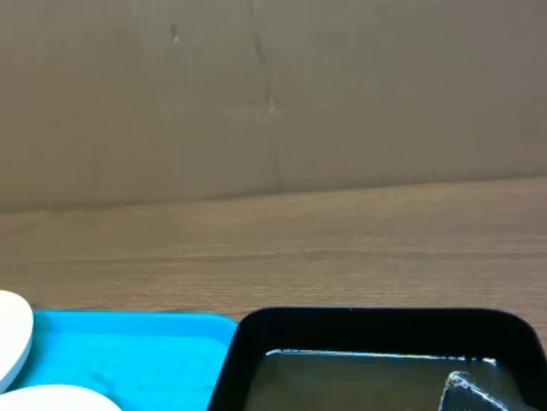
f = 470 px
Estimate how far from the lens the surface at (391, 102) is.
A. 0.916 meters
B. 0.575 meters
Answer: B. 0.575 meters
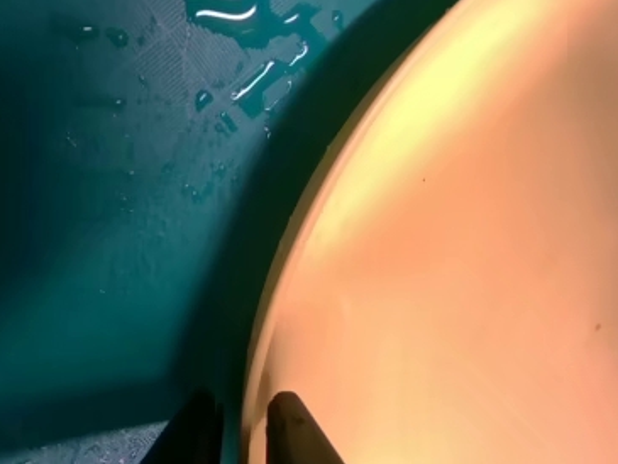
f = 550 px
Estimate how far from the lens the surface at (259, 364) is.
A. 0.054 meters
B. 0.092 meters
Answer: B. 0.092 meters
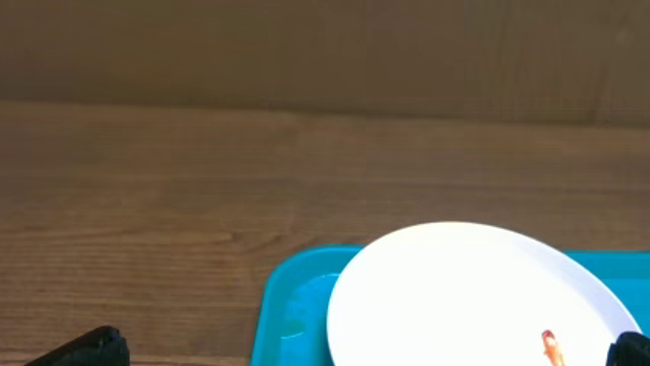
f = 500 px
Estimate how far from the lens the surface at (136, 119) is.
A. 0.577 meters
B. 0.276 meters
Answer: A. 0.577 meters
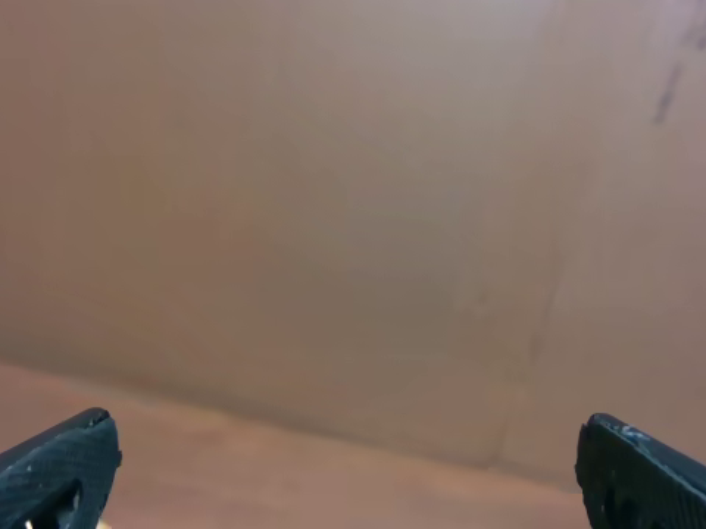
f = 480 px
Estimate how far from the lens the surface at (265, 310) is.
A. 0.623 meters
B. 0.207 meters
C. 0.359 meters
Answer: A. 0.623 meters
